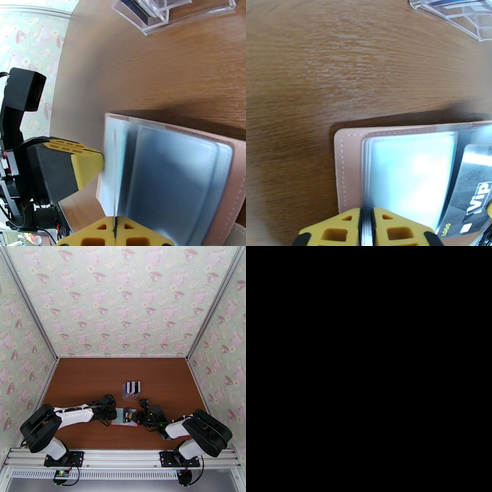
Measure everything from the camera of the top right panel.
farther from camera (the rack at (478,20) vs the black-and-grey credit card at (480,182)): the rack
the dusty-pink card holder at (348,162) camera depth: 8.0 cm
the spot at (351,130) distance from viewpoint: 8.1 cm
